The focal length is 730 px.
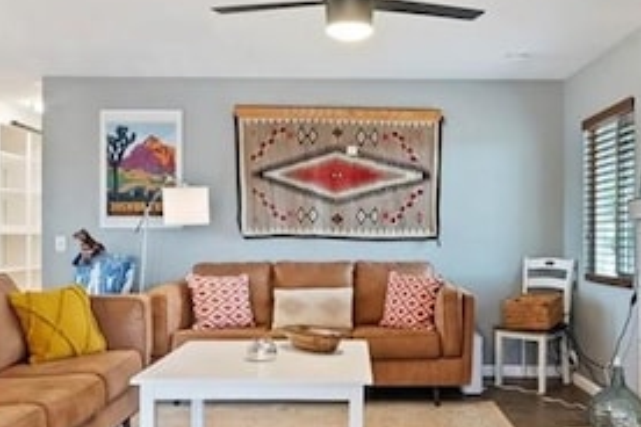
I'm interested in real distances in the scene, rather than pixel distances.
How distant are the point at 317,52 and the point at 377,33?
625mm

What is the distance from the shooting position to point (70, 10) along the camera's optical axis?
430 cm

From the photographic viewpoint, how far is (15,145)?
26.5 feet

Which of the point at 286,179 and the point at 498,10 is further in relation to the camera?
the point at 286,179

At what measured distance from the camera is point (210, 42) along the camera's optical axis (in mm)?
4941

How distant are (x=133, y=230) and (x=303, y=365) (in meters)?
3.30

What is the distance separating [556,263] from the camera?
5.64 meters

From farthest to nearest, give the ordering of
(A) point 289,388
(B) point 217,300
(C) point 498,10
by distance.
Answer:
(B) point 217,300, (C) point 498,10, (A) point 289,388

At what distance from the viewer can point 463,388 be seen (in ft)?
16.6

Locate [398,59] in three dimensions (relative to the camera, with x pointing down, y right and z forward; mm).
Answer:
(-1111, 571, 5295)

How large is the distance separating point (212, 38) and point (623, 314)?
3.22m

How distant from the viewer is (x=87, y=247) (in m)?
5.86

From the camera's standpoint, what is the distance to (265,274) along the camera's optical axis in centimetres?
563

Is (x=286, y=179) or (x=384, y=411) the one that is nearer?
(x=384, y=411)

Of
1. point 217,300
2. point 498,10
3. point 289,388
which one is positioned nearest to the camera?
point 289,388

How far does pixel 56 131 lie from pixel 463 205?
3381 millimetres

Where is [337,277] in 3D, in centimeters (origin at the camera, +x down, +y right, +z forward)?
(50, 14, 556)

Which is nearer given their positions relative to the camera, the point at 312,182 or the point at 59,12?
the point at 59,12

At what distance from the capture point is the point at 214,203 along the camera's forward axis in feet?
19.8

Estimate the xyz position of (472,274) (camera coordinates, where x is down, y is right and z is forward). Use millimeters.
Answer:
(515, 1265, 5960)

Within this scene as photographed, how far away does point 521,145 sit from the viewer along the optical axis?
235 inches

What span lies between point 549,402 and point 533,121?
91.8 inches

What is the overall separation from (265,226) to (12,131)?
3.61 m
